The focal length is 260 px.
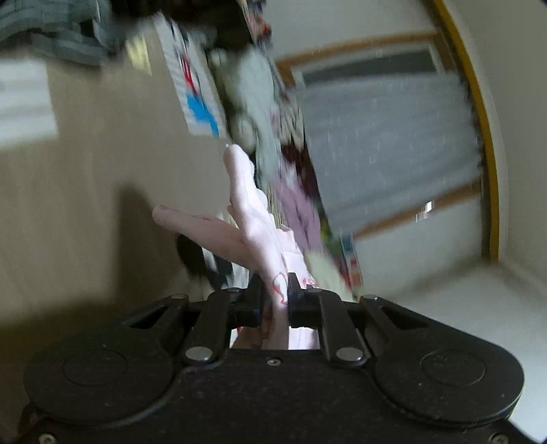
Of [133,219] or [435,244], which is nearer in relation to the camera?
[133,219]

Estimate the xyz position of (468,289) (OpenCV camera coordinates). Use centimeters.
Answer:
(176.7, 64.5, 175.9)

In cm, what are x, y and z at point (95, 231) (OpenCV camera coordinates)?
(-13.3, 0.9, 15.5)

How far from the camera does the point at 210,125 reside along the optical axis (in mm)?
556

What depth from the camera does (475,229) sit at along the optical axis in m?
1.943

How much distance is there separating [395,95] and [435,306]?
1.776 meters

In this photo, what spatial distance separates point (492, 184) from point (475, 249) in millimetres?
707

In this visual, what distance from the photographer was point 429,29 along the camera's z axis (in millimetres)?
1429

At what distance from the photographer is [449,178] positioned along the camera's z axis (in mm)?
1739

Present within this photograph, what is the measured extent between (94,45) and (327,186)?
5.814ft

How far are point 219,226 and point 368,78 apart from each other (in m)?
1.929

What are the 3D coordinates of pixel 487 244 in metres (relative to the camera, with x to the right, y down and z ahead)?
(2.238, 0.261, 1.971)

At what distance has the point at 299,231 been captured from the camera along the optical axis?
1539 mm

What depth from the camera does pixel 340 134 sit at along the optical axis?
1710 millimetres

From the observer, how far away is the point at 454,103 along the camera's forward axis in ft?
5.176

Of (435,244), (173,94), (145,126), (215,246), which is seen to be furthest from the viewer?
(435,244)

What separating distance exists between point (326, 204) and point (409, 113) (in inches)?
38.49

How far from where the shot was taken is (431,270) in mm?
2076

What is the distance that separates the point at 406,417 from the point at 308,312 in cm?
6.9

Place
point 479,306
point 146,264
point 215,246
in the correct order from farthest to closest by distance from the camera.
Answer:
point 479,306 > point 146,264 > point 215,246

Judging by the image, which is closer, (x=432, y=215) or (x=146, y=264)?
(x=146, y=264)

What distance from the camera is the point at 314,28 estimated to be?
153.8 cm

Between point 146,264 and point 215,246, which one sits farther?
point 146,264
